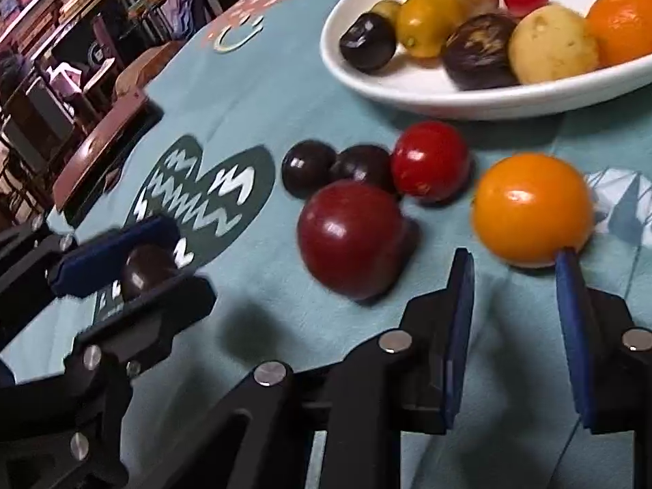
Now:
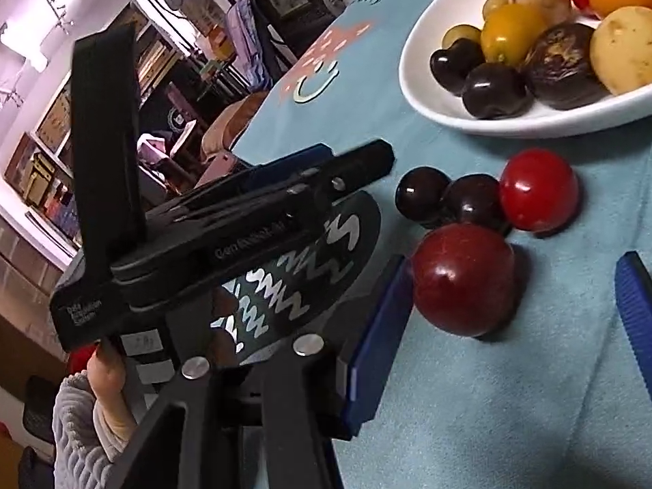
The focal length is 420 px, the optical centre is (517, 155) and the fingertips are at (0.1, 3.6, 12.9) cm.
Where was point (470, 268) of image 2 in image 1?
[358, 229]
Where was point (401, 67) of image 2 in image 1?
[325, 30]
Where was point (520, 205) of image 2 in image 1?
[410, 173]
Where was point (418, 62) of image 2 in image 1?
[342, 28]
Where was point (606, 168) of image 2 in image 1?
[504, 156]
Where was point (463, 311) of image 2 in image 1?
[346, 272]
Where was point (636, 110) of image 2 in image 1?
[543, 104]
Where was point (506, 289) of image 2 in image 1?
[391, 257]
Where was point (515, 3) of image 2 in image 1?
out of view
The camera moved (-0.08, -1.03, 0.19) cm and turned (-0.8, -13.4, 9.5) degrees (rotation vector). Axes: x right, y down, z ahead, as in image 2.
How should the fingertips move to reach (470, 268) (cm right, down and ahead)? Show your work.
Match in image 1: (358, 229)
Lens distortion: small
Corrected for the turn = (358, 229) rotated by (0.8, 13.4, -9.5) degrees = (476, 235)
Parallax in y = 235 − 268 = -33 px
Pixels from centre = 235 − 155 = 80 px
Depth = (focal length × move down − pixels from centre × move ahead) / parallax = (420 × (-1.03) − 80 × 0.19) / (-33) = (-432.6 − 15.2) / (-33) = -447.8 / (-33) = 13.6 cm
Right of the camera ≈ -1.6 cm
Down from the camera ≈ 3.8 cm
Offset = (right, down, depth) − fingertips = (-1.6, 3.8, 13.6) − (0.1, 3.6, 12.9) = (-1.7, 0.2, 0.7) cm
Between the fingers? maybe
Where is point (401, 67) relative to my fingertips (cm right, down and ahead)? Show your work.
Match in image 1: (325, 30)
Lens distortion: too large to triangulate
Depth ≈ 25.3 cm
Right of the camera ≈ -7.3 cm
Down from the camera ≈ -5.5 cm
Offset = (right, down, depth) − fingertips = (-7.3, -5.5, 25.3) − (0.1, 3.6, 12.9) = (-7.4, -9.1, 12.4) cm
Between the fingers? no
